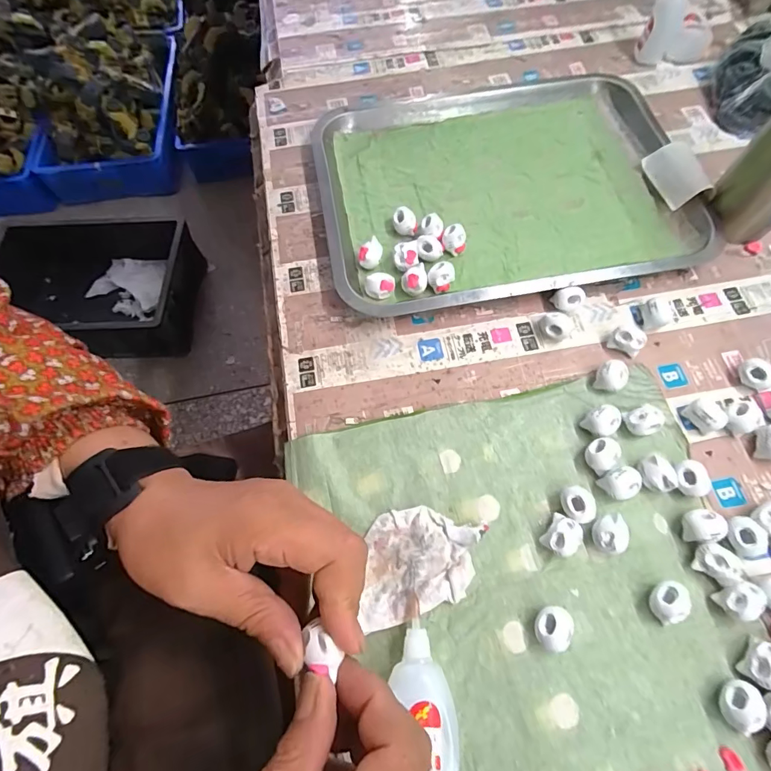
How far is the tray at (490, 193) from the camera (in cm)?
42.2
